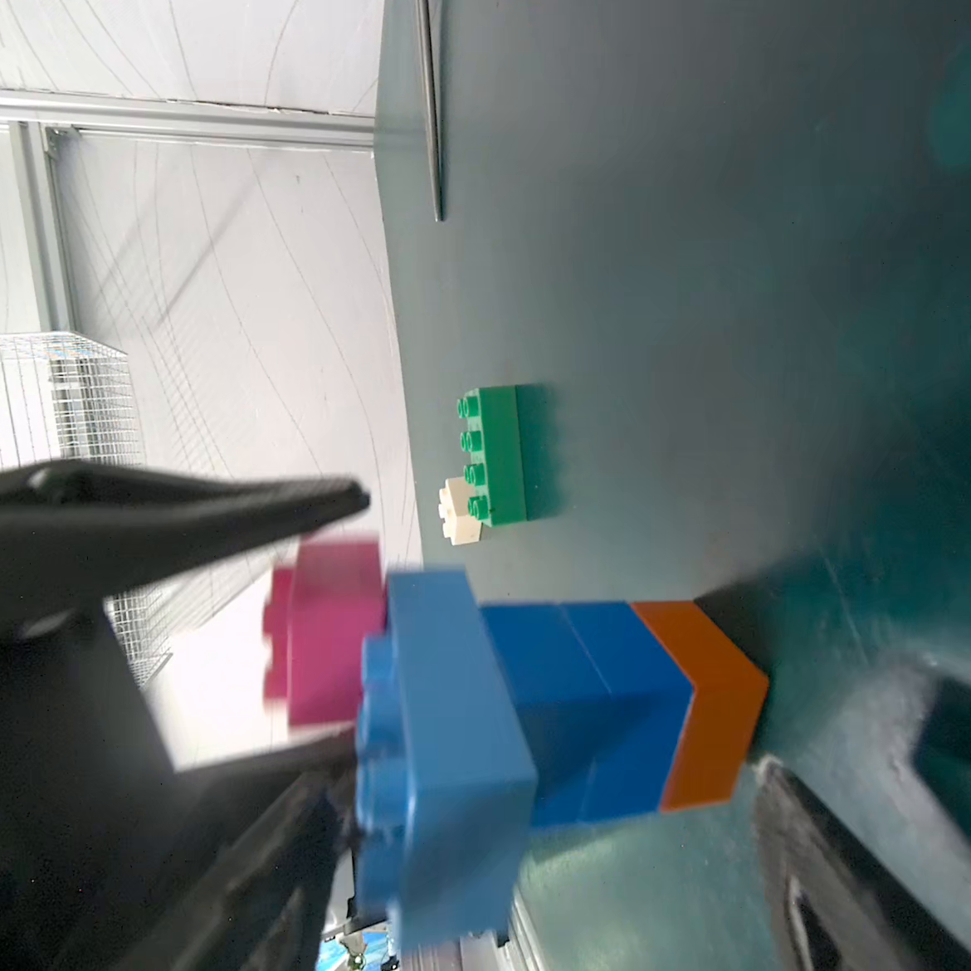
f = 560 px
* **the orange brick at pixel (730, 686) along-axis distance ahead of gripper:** 0.025 m
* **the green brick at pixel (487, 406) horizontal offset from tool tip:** 0.022 m left
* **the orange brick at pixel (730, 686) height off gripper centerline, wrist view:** 0.001 m up
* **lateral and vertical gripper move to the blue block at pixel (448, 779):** 0.012 m left, 0.016 m up
